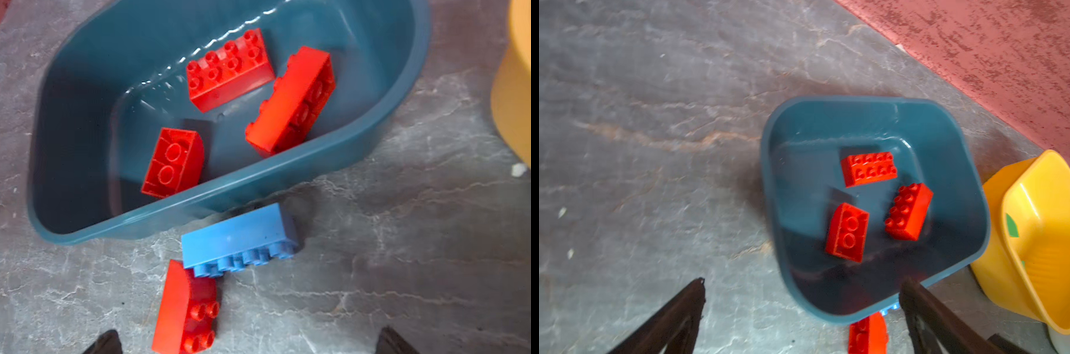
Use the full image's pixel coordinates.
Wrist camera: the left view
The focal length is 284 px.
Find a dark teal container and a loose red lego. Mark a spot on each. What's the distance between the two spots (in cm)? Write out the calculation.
Dark teal container: pixel (369, 7), depth: about 16.3 cm
Loose red lego: pixel (186, 317), depth: about 15.8 cm
Gap in the image plane: about 19.5 cm
Depth gap = 16.3 - 15.8 = 0.5 cm
Distance = sqrt(gap in the image plane^2 + depth gap^2) = sqrt(19.5^2 + 0.5^2) = 19.5 cm
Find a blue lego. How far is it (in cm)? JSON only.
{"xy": [238, 234], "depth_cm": 15.8}
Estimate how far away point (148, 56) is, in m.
0.247
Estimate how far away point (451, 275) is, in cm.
14.0
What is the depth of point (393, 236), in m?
0.155
